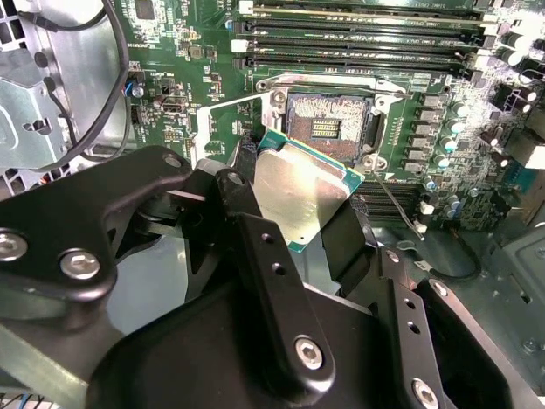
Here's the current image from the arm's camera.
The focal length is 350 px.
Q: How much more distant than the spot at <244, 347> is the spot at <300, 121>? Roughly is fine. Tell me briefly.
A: 7 inches farther.
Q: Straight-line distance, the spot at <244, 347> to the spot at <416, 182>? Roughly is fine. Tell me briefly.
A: They're about 10 inches apart.
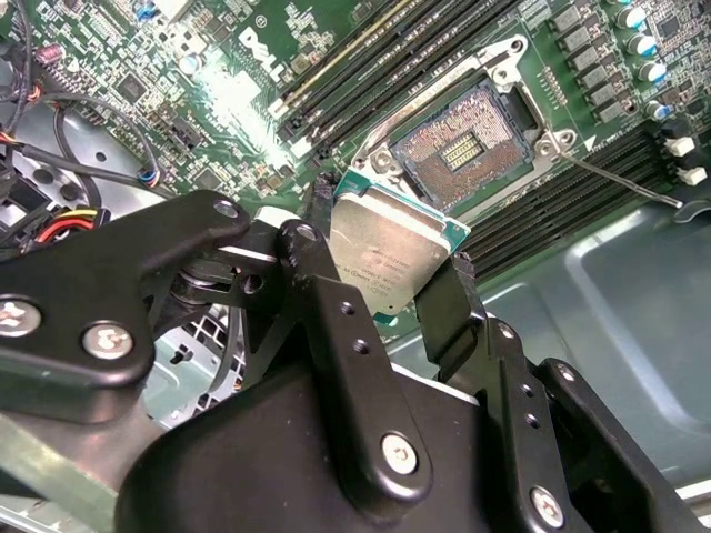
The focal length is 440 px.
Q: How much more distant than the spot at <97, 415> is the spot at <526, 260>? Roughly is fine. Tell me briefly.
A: 8 inches farther.
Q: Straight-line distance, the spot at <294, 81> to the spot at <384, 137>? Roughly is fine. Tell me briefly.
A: They're about 2 inches apart.
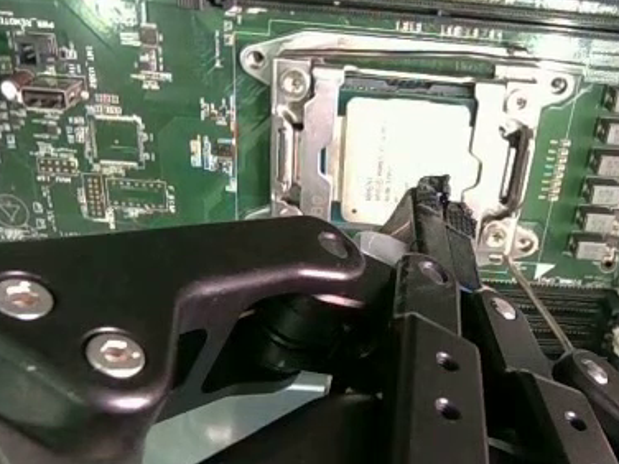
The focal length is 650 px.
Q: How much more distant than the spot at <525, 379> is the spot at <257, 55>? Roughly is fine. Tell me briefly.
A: 4 inches farther.
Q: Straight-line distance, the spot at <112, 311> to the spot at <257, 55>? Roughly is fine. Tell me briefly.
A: They're about 6 inches apart.
